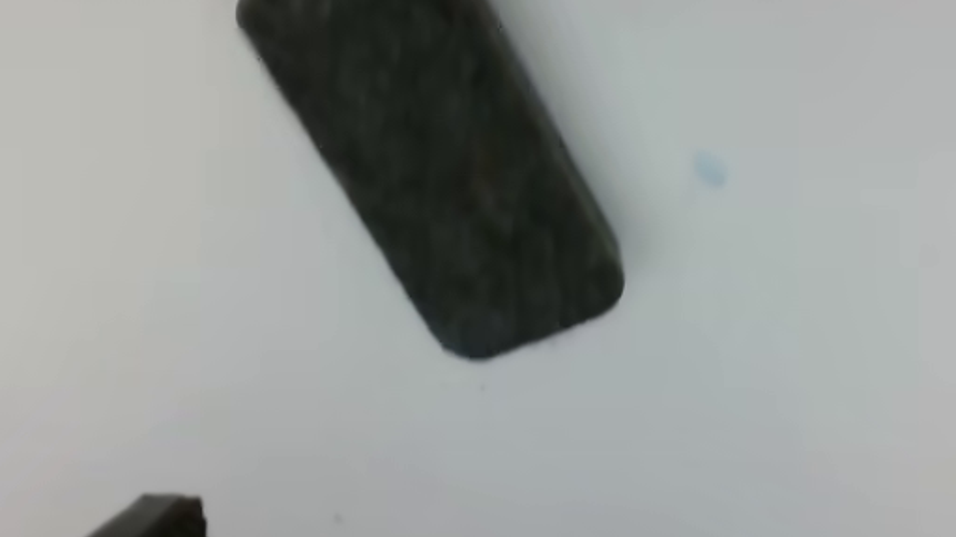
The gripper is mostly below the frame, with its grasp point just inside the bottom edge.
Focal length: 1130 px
Estimate the distance between the fingertips and the dark eraser block seen at 427,131. Measure in meters.
Answer:
Roughly 0.161 meters.
